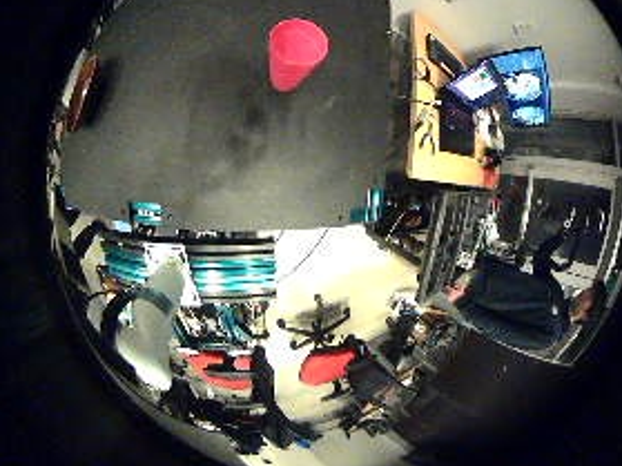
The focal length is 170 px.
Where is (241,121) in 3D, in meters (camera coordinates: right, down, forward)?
(-0.143, -0.198, 0.271)

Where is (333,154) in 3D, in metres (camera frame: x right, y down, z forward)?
(0.046, -0.169, 0.342)

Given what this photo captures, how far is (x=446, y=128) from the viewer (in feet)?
1.349

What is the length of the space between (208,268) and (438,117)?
2.928ft

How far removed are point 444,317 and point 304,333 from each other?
176.7cm

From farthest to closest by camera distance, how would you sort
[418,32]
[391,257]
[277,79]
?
[391,257]
[418,32]
[277,79]

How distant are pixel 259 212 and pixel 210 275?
265mm

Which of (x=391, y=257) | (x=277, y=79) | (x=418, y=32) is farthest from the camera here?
(x=391, y=257)

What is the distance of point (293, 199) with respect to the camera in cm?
35.2

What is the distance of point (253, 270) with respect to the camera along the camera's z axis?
49.1cm

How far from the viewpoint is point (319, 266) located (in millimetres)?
1478

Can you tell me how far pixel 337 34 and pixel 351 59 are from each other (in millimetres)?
80

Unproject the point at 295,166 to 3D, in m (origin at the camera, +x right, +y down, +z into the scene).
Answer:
(-0.035, -0.132, 0.329)

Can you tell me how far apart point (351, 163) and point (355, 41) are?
342 mm

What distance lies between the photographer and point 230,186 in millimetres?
310

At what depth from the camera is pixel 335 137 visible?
32.8 cm

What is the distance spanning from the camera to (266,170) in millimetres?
317

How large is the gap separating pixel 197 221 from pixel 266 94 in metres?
0.284

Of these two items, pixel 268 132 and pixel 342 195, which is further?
pixel 342 195

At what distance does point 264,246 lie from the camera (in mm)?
470

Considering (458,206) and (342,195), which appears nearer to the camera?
(342,195)

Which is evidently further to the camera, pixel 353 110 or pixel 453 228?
pixel 453 228

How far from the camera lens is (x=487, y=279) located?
66.3 centimetres
